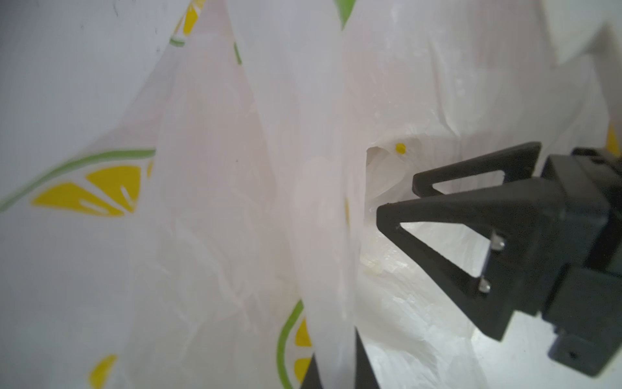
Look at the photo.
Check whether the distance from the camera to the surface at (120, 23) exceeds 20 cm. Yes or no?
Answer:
Yes
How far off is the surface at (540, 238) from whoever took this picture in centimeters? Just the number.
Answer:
7.8
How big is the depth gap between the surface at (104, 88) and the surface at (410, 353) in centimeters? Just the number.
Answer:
3.5
